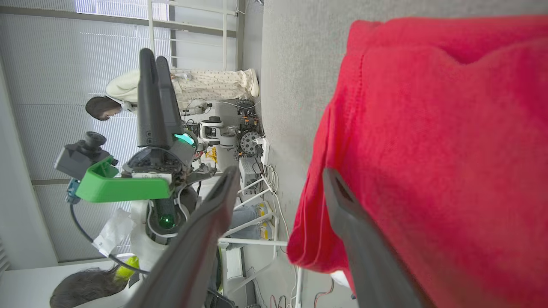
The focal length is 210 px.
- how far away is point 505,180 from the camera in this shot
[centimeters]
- 7.2 cm from the camera.
